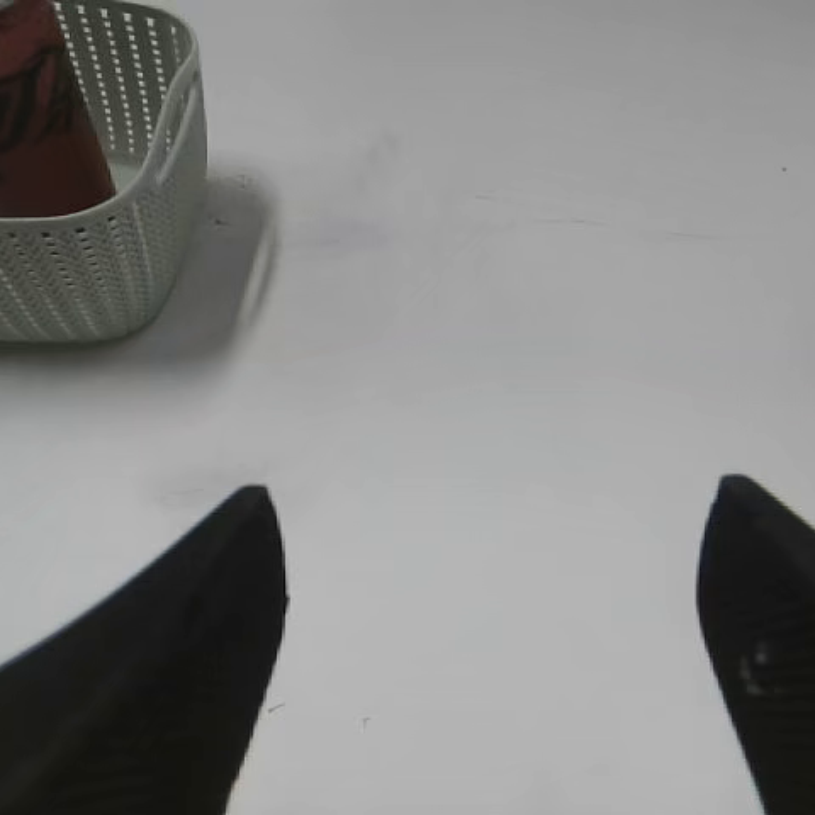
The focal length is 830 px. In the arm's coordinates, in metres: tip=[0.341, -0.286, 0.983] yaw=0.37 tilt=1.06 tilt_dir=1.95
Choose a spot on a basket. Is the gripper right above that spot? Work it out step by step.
Basket: at (112, 257)
Going straight down, the gripper lands at: (502, 796)
Error right in the image ≈ -0.150 m
Error up in the image ≈ 0.184 m
Image right, in the arm's axes = (cos(yaw), sin(yaw)) = (cos(0.37), sin(0.37)) = (0.932, 0.362)
Image up, in the arm's axes = (-sin(yaw), cos(yaw)) = (-0.362, 0.932)
Move = error right × image right + error up × image up = -0.150 × (0.932, 0.362) + 0.184 × (-0.362, 0.932) = (-0.206, 0.117) m
New position = tip + move = (0.341, -0.286) + (-0.206, 0.117) = (0.135, -0.169) m
Distance to move = √((-0.206)² + 0.117²) = 0.237 m
Lined up (within 0.02 m)? 0.237 ≥ 0.02, so no
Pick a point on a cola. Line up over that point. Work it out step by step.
Cola: at (28, 119)
Going straight down, the gripper lands at: (502, 796)
Error right in the image ≈ -0.177 m
Error up in the image ≈ 0.220 m
Image right, in the arm's axes = (cos(yaw), sin(yaw)) = (cos(0.37), sin(0.37)) = (0.932, 0.362)
Image up, in the arm's axes = (-sin(yaw), cos(yaw)) = (-0.362, 0.932)
Move = error right × image right + error up × image up = -0.177 × (0.932, 0.362) + 0.220 × (-0.362, 0.932) = (-0.245, 0.141) m
New position = tip + move = (0.341, -0.286) + (-0.245, 0.141) = (0.096, -0.145) m
Distance to move = √((-0.245)² + 0.141²) = 0.283 m
Lined up before the move (within 0.02 m)? 0.283 ≥ 0.02, so no
